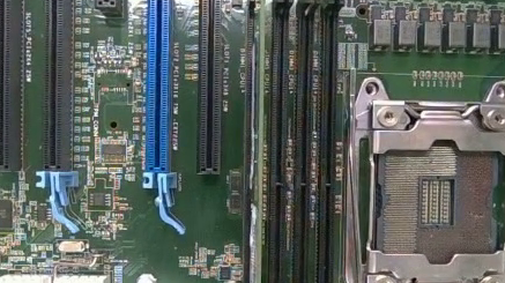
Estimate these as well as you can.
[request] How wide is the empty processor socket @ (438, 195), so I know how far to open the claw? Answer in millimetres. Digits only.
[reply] 48
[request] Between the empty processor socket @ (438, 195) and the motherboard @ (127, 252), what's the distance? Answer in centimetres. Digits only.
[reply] 13.2
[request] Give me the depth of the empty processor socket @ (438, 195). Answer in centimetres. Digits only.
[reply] 19.0
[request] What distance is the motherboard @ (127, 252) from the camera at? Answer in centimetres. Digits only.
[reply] 18.9
